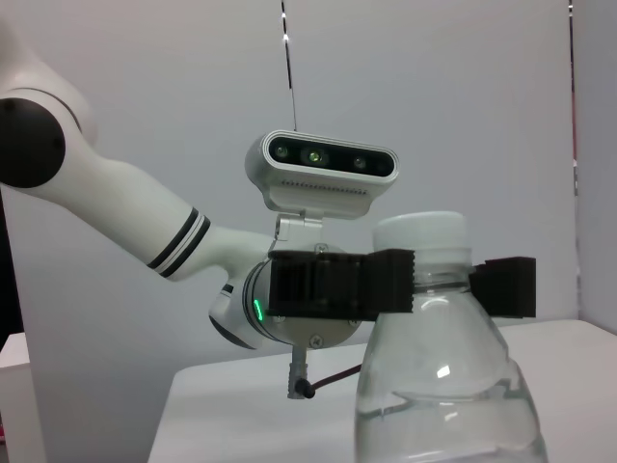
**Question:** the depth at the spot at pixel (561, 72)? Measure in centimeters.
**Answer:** 84.5 cm

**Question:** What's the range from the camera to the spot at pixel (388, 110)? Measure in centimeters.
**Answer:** 82.9 cm

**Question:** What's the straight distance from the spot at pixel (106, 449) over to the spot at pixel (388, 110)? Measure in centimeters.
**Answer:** 63.0 cm

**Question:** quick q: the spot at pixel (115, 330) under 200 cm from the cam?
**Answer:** Yes

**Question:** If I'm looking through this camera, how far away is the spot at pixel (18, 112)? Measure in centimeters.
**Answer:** 38.5 cm

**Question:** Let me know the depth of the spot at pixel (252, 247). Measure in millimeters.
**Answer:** 499 mm

